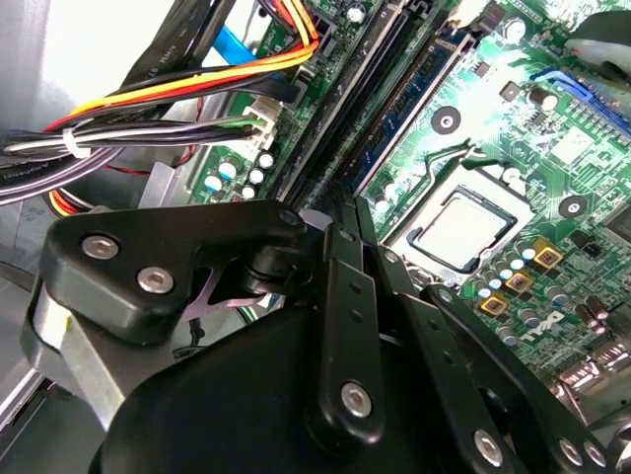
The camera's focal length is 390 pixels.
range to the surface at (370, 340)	7.9 cm
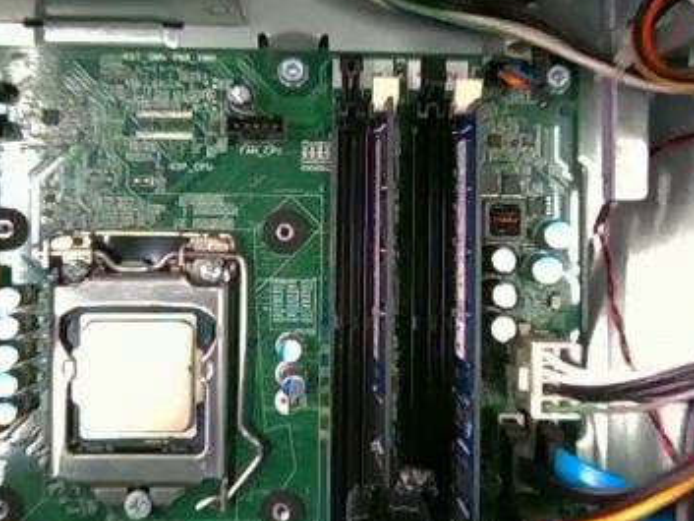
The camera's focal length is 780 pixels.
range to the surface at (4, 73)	20.6 cm
